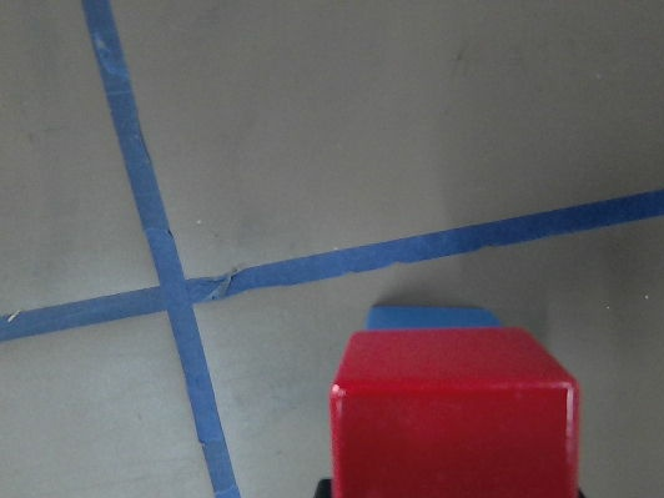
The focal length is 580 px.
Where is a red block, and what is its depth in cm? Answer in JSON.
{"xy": [456, 418], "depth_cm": 11.3}
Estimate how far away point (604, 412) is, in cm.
23.7
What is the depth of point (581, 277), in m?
0.226
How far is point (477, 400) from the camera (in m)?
0.113
